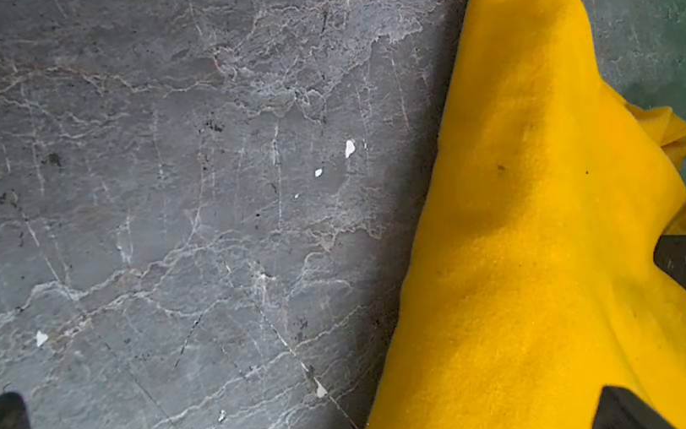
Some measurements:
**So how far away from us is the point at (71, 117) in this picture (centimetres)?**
Around 14.5 centimetres.

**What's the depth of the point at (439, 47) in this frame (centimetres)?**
I'd estimate 23.4 centimetres.

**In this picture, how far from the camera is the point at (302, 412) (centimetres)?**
19.9 centimetres from the camera.

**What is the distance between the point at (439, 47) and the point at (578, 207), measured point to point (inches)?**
I get 3.3 inches.

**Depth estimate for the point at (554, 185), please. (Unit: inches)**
Somewhere near 8.9 inches.

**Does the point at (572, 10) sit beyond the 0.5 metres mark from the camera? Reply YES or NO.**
NO

